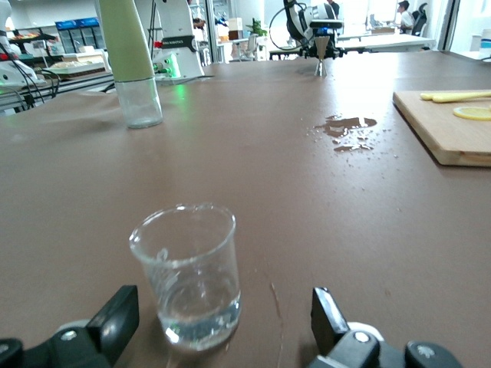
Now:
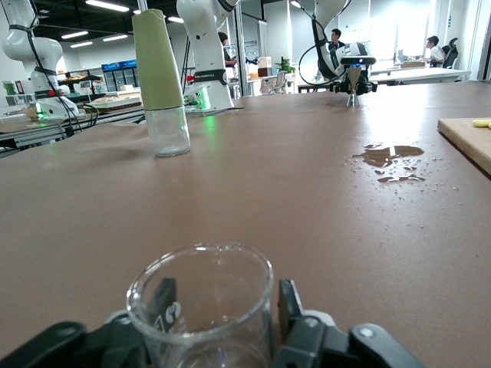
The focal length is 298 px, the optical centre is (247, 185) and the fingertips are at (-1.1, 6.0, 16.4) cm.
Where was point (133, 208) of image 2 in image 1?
[112, 179]
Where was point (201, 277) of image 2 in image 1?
[182, 231]
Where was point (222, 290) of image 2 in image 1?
[199, 240]
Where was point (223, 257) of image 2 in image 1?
[199, 214]
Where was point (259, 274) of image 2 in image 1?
[226, 224]
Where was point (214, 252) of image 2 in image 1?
[191, 211]
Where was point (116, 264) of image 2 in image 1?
[103, 230]
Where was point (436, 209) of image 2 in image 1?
[377, 174]
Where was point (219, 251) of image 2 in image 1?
[195, 210]
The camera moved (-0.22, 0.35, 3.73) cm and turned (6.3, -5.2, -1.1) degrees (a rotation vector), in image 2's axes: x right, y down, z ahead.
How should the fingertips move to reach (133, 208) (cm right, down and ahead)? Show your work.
Same point in image 1: (112, 179)
Lens distortion: small
With the camera's turn undone = (112, 179) rotated by (-6.3, 5.2, 1.1) degrees = (143, 209)
Parallax in x = 143 - 133 = 10 px
Pixels from centre = 143 - 247 = -104 px
Depth = (focal length * move right - pixels from centre * move ahead) / parallax = (298 * (-0.22) - (-104) * 3.73) / 10 = (-65.56 - (-387.92)) / 10 = 322.36 / 10 = 32.2 cm
Right of the camera = (x - centre x) * depth / focal length = (133 - 247) * 32.2 / 298 = -12.3 cm
Down from the camera = (y - centre y) * depth / focal length = (208 - 185) * 32.2 / 298 = 2.5 cm
Offset = (right, down, depth) - fingertips = (-12.3, 2.5, 32.2) - (-1.1, 6.0, 16.4) = (-11.2, -3.5, 15.8) cm
Between the fingers? no
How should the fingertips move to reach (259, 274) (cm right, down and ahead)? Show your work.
Same point in image 1: (226, 224)
Lens distortion: small, but the parallax is too slight for a reliable depth
Depth: about 15.1 cm
Right of the camera = (x - centre x) * depth / focal length = (259 - 247) * 15.1 / 298 = 0.6 cm
Down from the camera = (y - centre y) * depth / focal length = (274 - 185) * 15.1 / 298 = 4.5 cm
Offset = (right, down, depth) - fingertips = (0.6, 4.5, 15.1) - (-1.1, 6.0, 16.4) = (1.7, -1.5, -1.3) cm
Between the fingers? maybe
